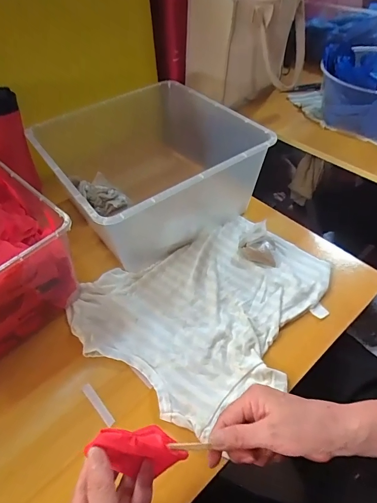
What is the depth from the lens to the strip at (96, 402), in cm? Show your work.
Opposite edges: (84, 384), (112, 425)
Real size parallel to the image plane ≈ 5.8 cm
Size in the image = √((112 − 84)² + (425 − 384)²) = 50 px
Focal length ≈ 340 px
Distance = focal length × real size ÷ size in the image = 340 × 5.8 ÷ 50 = 39.4 cm
